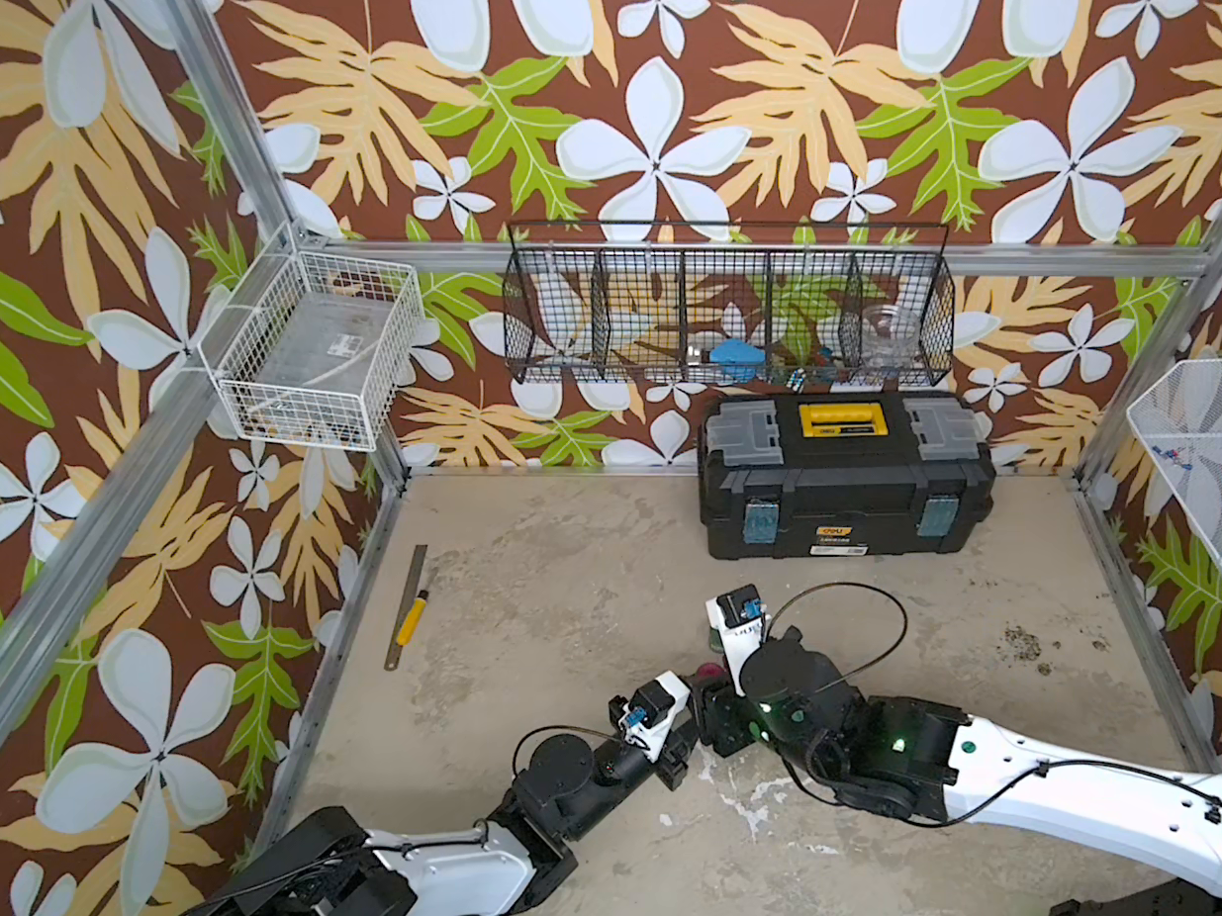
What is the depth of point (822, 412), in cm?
105.9
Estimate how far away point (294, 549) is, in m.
0.974
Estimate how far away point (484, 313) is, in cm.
103.1
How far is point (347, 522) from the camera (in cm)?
112.3
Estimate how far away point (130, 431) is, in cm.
68.3
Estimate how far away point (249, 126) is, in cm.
82.6
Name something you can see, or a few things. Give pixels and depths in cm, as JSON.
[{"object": "black toolbox", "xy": [781, 474], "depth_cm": 98.6}, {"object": "black wire basket", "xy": [688, 304], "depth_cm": 98.8}, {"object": "yellow handled metal file", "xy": [417, 601], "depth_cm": 105.6}, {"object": "blue object in basket", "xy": [742, 360], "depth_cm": 95.9}]
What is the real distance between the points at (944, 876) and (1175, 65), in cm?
94.3
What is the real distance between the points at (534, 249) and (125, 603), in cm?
59.3
